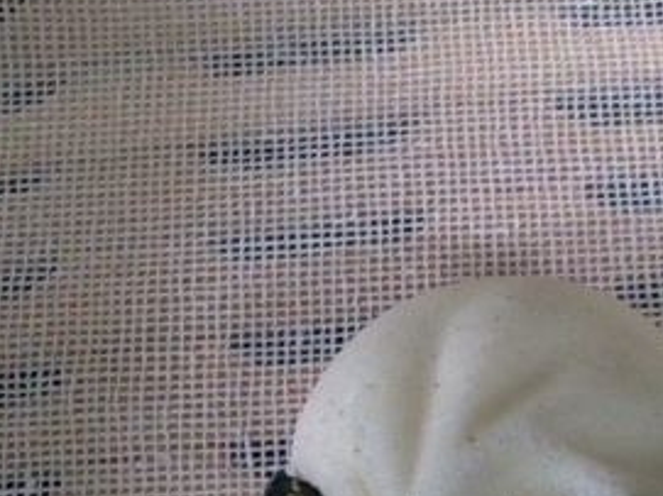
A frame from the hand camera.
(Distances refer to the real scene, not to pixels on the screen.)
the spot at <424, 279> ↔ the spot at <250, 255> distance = 2.2 cm.
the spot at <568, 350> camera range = 8.4 cm.
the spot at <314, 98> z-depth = 13.2 cm.
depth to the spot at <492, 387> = 8.2 cm.
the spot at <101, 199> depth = 13.1 cm.
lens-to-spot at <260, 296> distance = 12.6 cm.
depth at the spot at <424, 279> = 12.4 cm.
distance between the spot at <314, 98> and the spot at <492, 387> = 6.1 cm.
